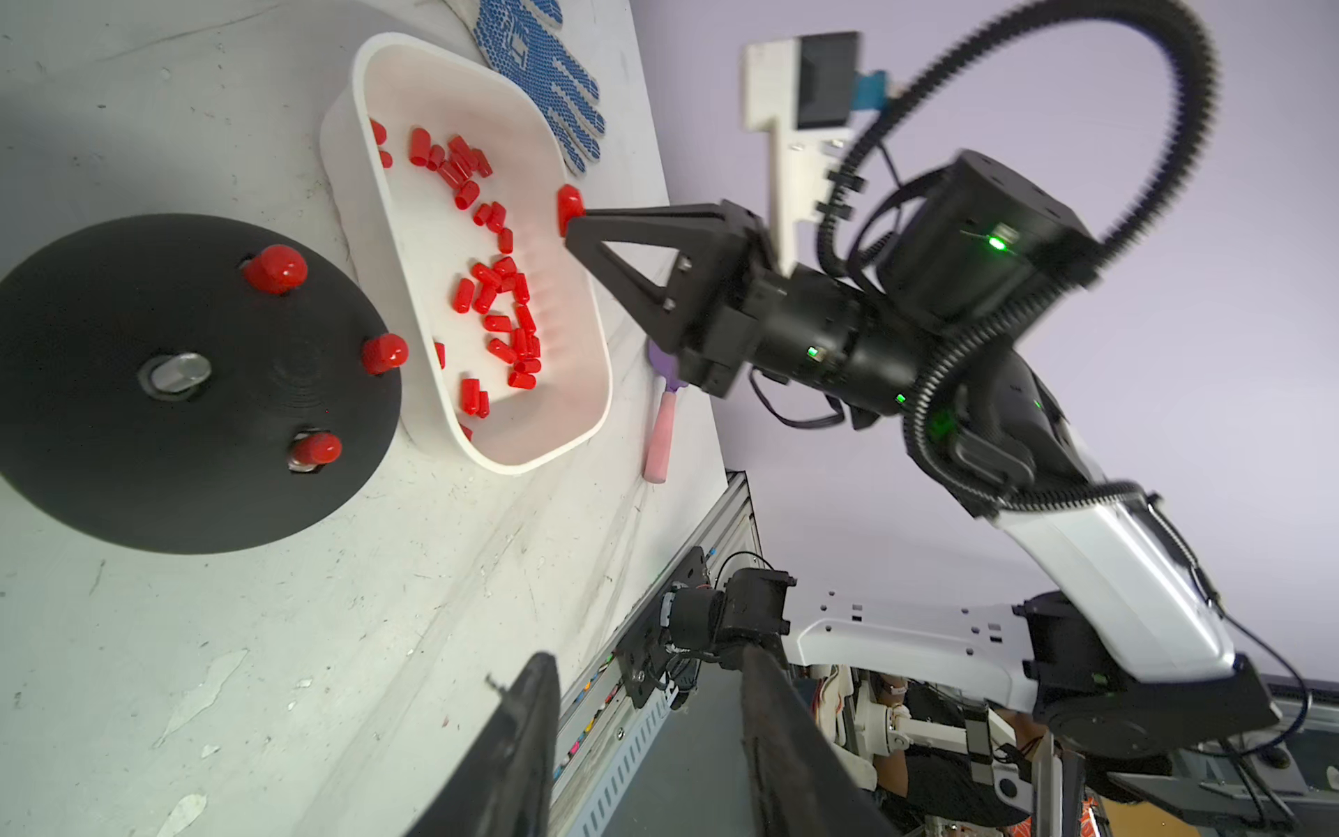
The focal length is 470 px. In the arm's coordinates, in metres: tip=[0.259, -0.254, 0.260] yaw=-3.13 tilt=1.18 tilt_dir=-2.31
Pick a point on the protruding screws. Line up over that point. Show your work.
Protruding screws: pixel (276, 267)
Spot straight below the gripper: (210, 611)
Offset right in the picture ~ -0.042 m (measured parallel to the ground, though from here the point appears right of the landing spot)
Offset up in the picture ~ 0.105 m
Picture right, in the arm's axes = (cos(yaw), sin(yaw)) = (cos(-3.13), sin(-3.13)) = (-1.000, -0.012)
Picture up, in the arm's axes = (-sin(yaw), cos(yaw)) = (0.012, -1.000)
Move = offset right * picture right + offset up * picture up = -0.042 * (-1.000, -0.012) + 0.105 * (0.012, -1.000) = (0.043, -0.104) m
Target = tip + move = (0.259, -0.254) + (0.043, -0.104) = (0.302, -0.358) m
Distance to move = sqrt(0.043**2 + (-0.104)**2) = 0.113 m
Lined up already (within 0.02 m)? 0.113 >= 0.02, so no
